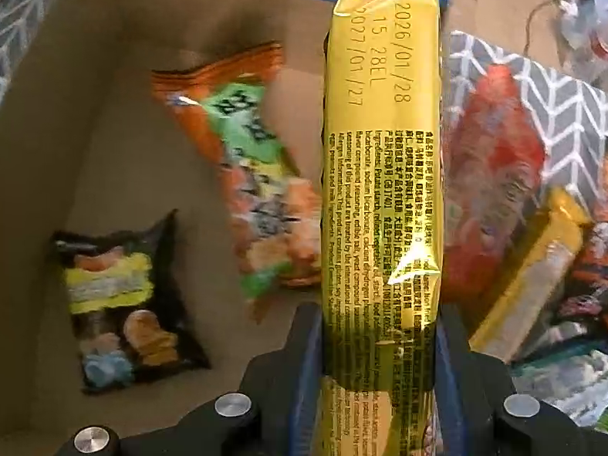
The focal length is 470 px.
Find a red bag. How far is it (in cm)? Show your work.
Position in the image: (491, 176)
Opposite edges: (492, 284), (497, 64)
Apparent size = √((497 - 492)² + (284 - 64)²) = 220 px
Actual size ≈ 14.6 cm
Distance from the camera = focal length · actual size / apparent size = 470 · 14.6 / 220 = 31.2 cm
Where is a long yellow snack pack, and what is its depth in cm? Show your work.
Position in the image: (381, 214)
Opposite edges: (321, 286), (441, 287)
Apparent size = √((441 - 321)² + (287 - 286)²) = 120 px
Actual size ≈ 2.9 cm
Distance from the camera = focal length · actual size / apparent size = 470 · 2.9 / 120 = 11.4 cm
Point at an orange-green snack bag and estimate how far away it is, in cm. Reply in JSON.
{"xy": [252, 176], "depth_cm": 25.1}
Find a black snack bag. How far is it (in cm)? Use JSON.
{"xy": [125, 303], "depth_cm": 23.6}
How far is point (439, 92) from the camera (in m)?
0.12
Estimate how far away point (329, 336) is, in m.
0.11
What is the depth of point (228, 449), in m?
0.07
